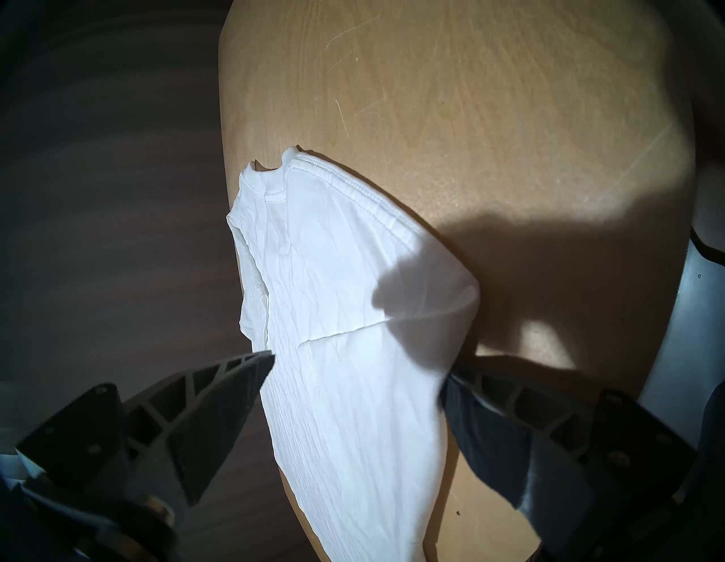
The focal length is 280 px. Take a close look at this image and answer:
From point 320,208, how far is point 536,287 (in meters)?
0.127

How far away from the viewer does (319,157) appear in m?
0.170

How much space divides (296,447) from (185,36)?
119.7cm

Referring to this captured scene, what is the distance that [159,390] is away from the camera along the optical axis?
68 millimetres

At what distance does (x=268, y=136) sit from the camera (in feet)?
0.812

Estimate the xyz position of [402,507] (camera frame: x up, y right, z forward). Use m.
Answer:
(-0.136, 0.026, 0.146)

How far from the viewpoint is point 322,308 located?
0.201m

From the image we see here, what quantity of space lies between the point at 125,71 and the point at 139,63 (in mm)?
54

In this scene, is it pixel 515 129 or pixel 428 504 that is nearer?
pixel 515 129

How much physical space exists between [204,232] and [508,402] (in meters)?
1.073

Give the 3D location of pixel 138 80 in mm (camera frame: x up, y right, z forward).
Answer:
(622, -692, 683)

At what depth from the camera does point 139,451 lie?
0.162 feet

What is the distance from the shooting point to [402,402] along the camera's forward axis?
133mm

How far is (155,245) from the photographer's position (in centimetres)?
86.6

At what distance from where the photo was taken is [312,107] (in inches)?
6.53

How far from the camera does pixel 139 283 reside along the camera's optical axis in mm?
868

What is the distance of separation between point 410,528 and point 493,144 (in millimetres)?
189

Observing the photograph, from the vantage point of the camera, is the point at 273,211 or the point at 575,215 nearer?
the point at 575,215

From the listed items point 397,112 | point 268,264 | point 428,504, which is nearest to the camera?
point 397,112

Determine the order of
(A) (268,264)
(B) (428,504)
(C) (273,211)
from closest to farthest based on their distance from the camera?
(B) (428,504) → (C) (273,211) → (A) (268,264)

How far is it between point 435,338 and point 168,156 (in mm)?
1047

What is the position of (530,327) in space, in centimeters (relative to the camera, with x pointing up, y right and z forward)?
(-1.5, 5.2, 7.8)
